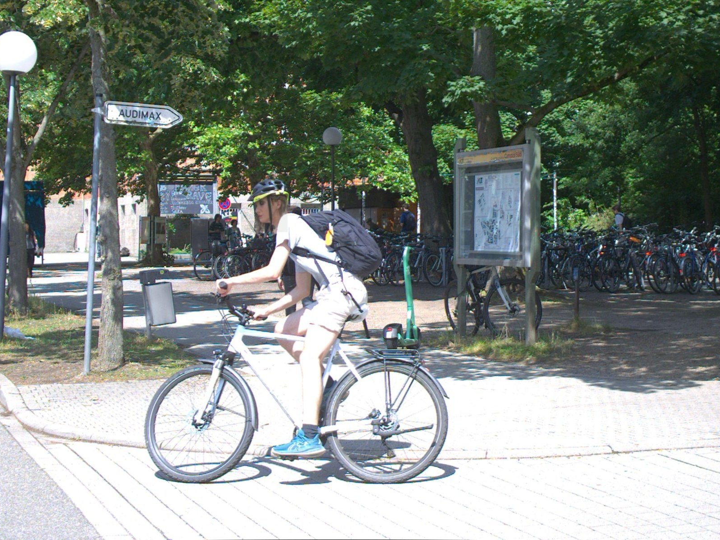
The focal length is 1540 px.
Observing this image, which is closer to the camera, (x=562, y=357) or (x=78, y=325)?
(x=562, y=357)

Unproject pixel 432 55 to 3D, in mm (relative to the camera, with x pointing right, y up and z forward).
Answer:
(1100, 3237, 23433)

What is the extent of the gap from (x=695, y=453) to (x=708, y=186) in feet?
131

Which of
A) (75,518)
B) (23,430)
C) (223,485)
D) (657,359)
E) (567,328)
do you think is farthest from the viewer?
(567,328)

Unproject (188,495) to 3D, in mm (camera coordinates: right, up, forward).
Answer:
(-976, -1274, 8772)

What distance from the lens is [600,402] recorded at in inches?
479

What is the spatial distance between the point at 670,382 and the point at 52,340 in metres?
8.62

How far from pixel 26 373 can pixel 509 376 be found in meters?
4.78

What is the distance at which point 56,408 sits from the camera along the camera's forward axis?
13.1 m

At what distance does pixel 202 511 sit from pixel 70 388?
5.74 metres

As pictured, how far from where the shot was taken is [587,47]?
2148 centimetres

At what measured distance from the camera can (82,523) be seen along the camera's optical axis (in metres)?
8.15

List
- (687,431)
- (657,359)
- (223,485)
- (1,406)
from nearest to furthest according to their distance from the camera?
(223,485), (687,431), (1,406), (657,359)

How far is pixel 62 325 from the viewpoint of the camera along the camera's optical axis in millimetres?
21674

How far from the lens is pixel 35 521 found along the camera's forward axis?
26.5ft

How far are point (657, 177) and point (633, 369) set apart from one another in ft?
130

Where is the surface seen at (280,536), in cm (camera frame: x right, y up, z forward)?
(-39, -130, 758)

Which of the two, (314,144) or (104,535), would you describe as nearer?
(104,535)

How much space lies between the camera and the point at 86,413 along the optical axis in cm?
1260

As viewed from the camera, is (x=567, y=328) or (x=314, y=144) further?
(x=314, y=144)

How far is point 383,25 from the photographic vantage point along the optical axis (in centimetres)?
2320

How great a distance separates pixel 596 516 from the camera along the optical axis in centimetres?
793

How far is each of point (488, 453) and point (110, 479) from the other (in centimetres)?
238
